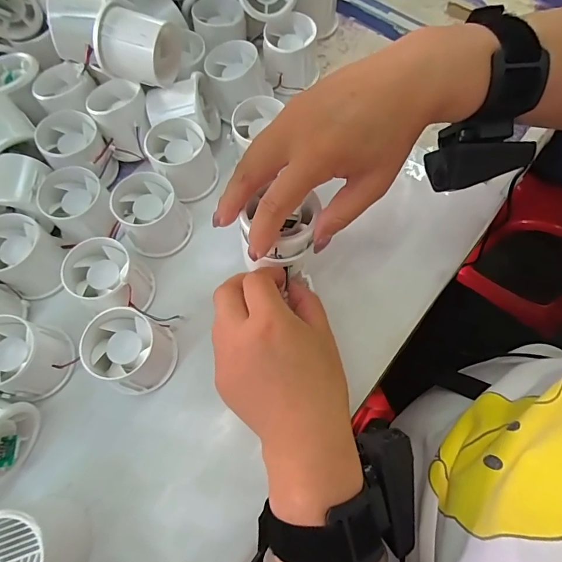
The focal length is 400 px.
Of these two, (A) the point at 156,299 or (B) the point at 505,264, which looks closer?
(A) the point at 156,299

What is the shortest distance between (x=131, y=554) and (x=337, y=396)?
0.181 metres

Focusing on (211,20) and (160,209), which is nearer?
(160,209)

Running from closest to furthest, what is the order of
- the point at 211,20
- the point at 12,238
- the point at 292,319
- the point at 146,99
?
the point at 292,319 < the point at 12,238 < the point at 146,99 < the point at 211,20

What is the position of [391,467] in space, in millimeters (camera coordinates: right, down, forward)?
(69, 117, 252)

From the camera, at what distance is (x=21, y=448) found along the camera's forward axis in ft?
0.941

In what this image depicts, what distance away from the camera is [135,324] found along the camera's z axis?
0.963 ft

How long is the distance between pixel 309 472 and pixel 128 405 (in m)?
0.157

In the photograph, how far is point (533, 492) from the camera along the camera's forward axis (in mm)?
197

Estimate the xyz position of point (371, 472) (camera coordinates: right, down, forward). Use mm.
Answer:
(56, 119, 248)

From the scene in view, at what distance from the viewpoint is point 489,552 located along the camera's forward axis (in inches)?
7.58

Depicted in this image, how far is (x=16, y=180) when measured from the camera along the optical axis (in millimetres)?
322

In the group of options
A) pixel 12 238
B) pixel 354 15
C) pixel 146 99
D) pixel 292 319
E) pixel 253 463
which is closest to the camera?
pixel 292 319

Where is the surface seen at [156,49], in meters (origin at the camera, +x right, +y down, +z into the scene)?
(-0.106, -0.197, 0.342)

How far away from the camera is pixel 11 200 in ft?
1.035

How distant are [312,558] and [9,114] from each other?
40.7 cm

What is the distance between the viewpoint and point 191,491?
11.10 inches

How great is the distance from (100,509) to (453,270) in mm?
330

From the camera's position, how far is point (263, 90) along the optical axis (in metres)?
0.375

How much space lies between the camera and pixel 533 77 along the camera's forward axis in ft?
0.749

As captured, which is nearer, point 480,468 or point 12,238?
point 480,468

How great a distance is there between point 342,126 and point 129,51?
0.213 metres

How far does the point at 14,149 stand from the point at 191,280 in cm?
18.6
